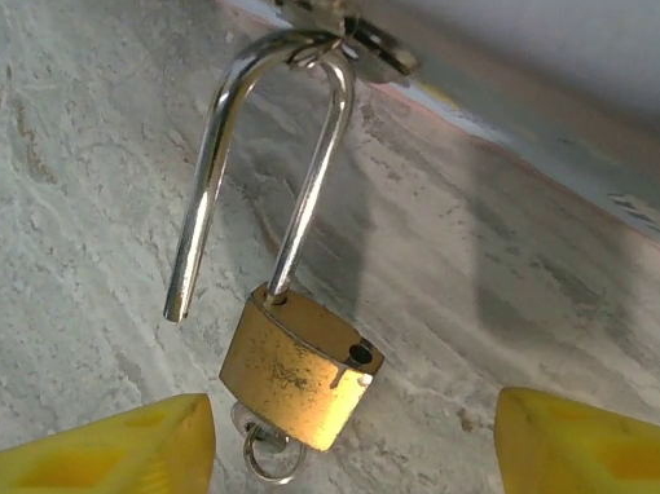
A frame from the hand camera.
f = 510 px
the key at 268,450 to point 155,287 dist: 5.4 cm.
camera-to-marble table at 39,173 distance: 16.4 cm.
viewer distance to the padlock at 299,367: 10.0 cm.
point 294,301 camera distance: 10.8 cm.
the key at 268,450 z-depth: 12.5 cm.
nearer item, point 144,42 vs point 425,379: Point 425,379.
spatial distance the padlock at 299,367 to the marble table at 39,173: 11.8 cm.
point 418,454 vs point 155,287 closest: Point 418,454.
